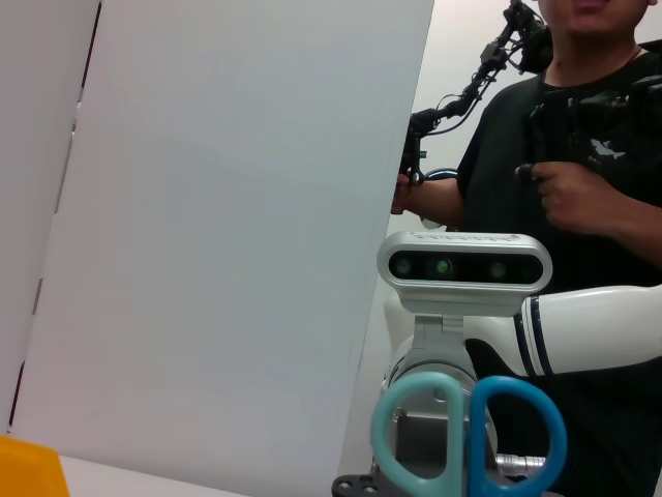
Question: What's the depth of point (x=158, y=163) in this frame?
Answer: 76.3 cm.

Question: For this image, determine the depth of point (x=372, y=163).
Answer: 78.2 cm.

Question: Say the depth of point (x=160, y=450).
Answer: 78.1 cm.

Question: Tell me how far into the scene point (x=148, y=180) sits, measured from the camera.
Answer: 76.4 cm.

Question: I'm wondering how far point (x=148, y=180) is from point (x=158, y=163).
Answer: 2.5 cm.

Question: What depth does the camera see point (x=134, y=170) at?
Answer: 76.2 cm.

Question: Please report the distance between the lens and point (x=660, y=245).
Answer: 72.1 cm.

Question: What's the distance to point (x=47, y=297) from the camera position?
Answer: 76.5 cm.

